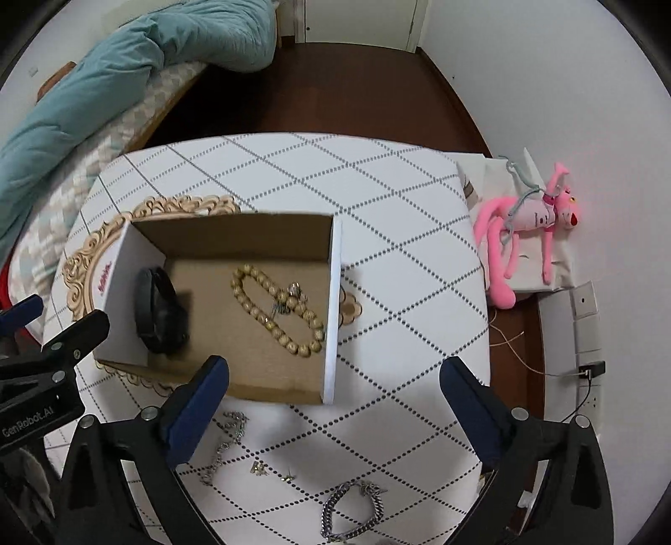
Prompt: For my depth test, please say which of the point at (336, 232) and the worktop at (377, 176) is the farther object.
Response: the worktop at (377, 176)

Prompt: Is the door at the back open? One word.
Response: No

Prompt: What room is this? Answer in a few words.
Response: A bedroom

Prompt: Check: the point at (231, 325) nearer than 4 inches to camera? Return a boolean.
Response: false

Prompt: Estimate the distance from the camera to the point at (247, 490). [inches]
Response: 6.5 inches

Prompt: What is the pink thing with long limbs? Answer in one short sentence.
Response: It is a Pink Panther soft toy.

